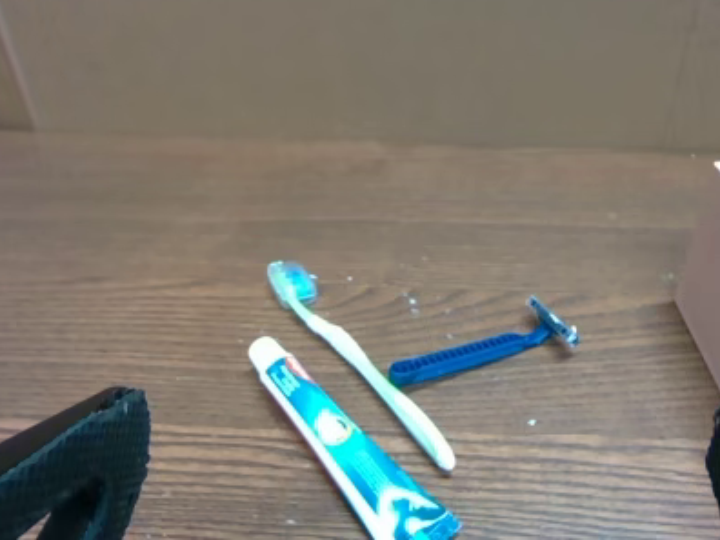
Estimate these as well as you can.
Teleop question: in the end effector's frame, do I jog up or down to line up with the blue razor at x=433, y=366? Down
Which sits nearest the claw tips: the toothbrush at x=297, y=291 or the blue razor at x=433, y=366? The blue razor
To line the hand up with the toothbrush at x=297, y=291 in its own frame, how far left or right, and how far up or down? Left by 0.083 m, then down by 0.140 m
